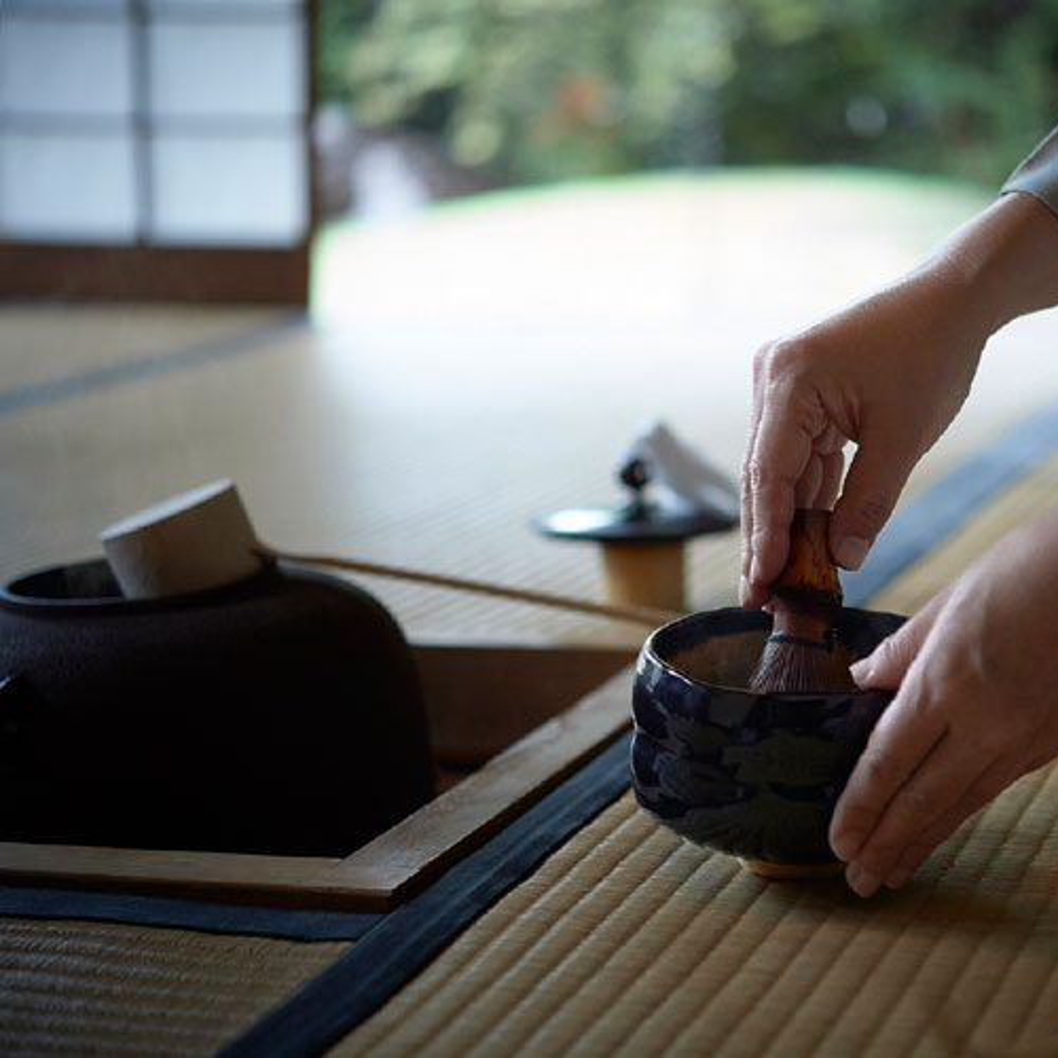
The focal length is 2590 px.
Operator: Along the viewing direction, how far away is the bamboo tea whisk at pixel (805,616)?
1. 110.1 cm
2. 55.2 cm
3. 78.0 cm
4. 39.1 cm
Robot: 1
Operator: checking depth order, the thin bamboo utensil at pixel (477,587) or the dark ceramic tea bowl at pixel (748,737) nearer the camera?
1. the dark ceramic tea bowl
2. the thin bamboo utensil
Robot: 1
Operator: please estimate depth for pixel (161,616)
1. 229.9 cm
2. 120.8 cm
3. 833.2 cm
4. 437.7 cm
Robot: 2
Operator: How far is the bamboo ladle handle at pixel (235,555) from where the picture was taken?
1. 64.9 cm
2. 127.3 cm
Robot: 2
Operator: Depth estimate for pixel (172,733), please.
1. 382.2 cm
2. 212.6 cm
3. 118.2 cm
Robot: 3
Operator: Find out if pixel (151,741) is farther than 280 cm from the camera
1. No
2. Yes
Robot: 1
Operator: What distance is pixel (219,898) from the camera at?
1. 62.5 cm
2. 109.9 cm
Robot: 2
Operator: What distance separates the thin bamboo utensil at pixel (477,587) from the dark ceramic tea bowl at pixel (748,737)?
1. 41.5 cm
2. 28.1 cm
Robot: 1
